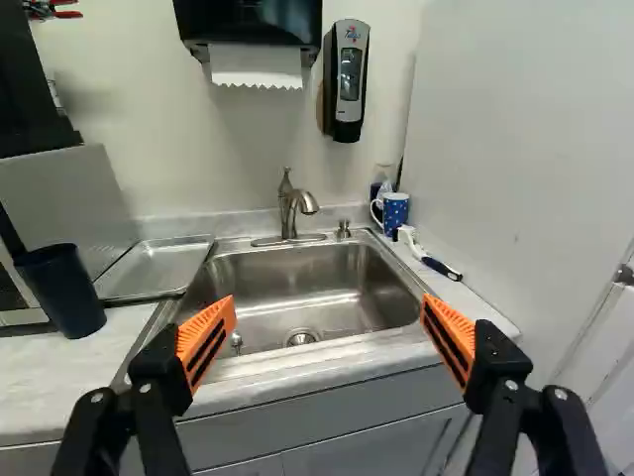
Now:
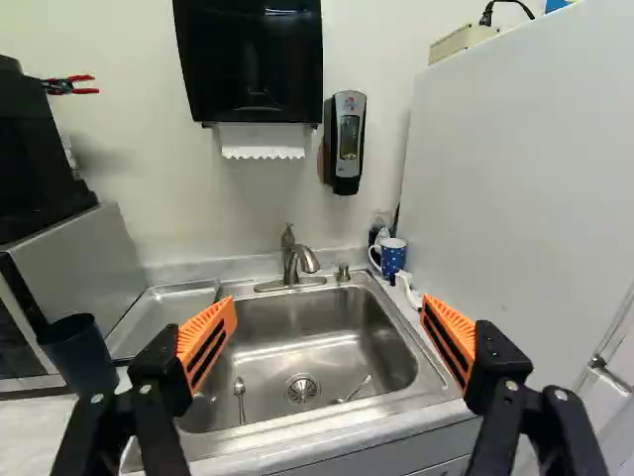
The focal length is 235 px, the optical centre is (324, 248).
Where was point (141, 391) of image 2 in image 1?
on the gripper
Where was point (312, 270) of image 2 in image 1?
[311, 210]
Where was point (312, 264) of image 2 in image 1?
[311, 206]
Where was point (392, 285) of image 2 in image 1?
[395, 240]
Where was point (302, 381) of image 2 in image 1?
[301, 335]
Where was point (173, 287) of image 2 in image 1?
[166, 241]
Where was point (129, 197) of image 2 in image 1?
[116, 142]
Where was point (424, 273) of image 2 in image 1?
[428, 223]
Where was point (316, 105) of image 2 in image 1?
[315, 27]
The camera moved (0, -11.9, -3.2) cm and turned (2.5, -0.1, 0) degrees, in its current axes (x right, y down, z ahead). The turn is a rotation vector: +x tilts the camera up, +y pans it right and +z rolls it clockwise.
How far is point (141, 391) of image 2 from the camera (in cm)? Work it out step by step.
Same point in image 1: it moves with the camera, so can't triangulate
Depth by eye ≈ 10.1 cm
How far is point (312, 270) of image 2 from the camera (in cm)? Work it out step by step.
Same point in image 1: (311, 210)
Lens distortion: small
With the camera's turn undone = (311, 210) rotated by (-2.5, 0.1, 0) degrees = (311, 220)
Shift in y = 220 − 270 = -50 px
Pixels from centre = 220 − 248 = -28 px
Depth = (focal length × move down − pixels from centre × move ahead) ÷ shift = (235 × (-11.9) − (-28) × (-3.2)) ÷ (-50) = (-2796.5 − 89.6) ÷ (-50) = -2886.1 ÷ (-50) = 57.7 cm
